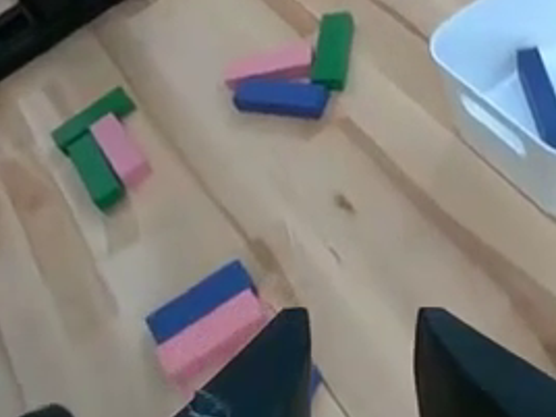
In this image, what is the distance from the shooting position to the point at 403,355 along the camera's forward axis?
40.0cm

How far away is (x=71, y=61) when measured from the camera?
66.9cm

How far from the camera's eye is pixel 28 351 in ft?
1.615

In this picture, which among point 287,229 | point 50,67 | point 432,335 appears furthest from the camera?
point 50,67

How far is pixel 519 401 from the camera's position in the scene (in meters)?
0.071

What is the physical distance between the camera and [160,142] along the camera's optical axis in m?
0.568

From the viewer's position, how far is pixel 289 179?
0.504 metres

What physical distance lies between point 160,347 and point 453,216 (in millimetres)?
210

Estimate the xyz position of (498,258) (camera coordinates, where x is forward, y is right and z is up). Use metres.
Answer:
(0.415, 0.139, -0.031)

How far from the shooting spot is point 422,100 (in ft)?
1.652

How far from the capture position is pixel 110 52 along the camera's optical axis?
25.85 inches

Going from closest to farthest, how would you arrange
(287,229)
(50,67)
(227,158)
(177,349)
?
1. (177,349)
2. (287,229)
3. (227,158)
4. (50,67)

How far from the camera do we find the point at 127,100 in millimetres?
597

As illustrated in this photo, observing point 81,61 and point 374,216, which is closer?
point 374,216

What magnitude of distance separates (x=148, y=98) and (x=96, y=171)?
89mm

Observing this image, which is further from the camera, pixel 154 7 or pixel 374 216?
pixel 154 7

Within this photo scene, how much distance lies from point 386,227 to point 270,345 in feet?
1.222

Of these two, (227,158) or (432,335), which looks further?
(227,158)

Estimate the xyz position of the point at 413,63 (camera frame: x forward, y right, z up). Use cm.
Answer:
(52.8, 10.7, 11.4)

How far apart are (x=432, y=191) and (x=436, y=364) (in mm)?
378

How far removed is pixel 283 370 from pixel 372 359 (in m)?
0.338

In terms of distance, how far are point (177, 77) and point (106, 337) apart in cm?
24.5

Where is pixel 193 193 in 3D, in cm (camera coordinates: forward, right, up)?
(52.5, -6.4, 1.1)
